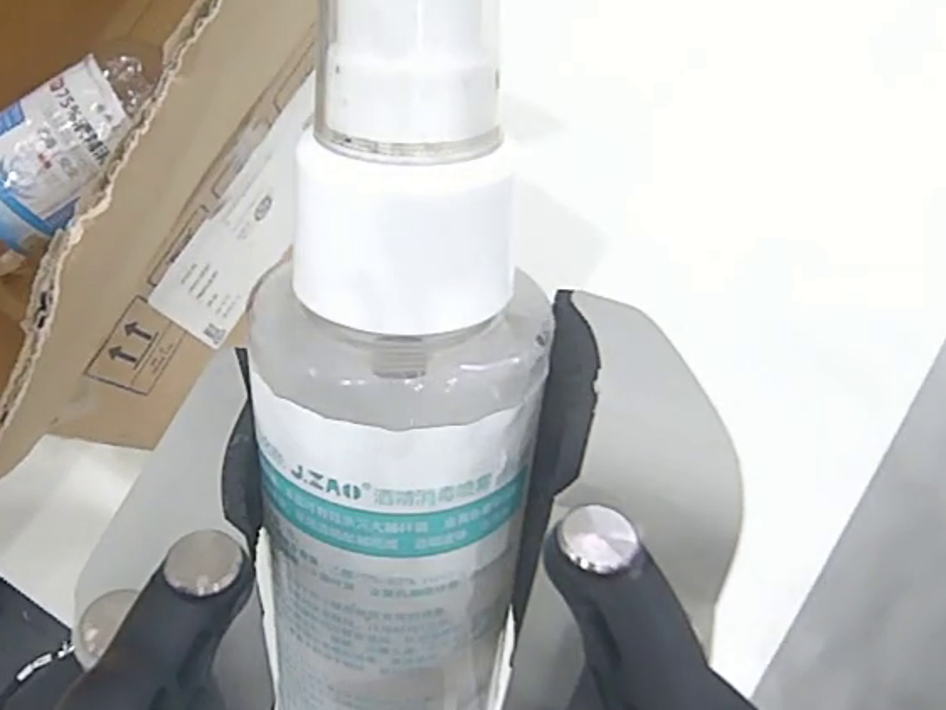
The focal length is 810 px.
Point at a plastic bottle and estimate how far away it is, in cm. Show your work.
Pixel: (396, 340)
Edge pixels: (250, 312), (547, 351)
Size in pixels = √((547 − 250)² + (351 − 312)²) = 300 px
Real size ≈ 3.7 cm
Distance from the camera = focal length × real size ÷ size in pixels = 810 × 3.7 ÷ 300 = 10.0 cm
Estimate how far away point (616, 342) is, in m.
0.111
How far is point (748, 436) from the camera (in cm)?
38.2
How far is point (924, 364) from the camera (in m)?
0.374
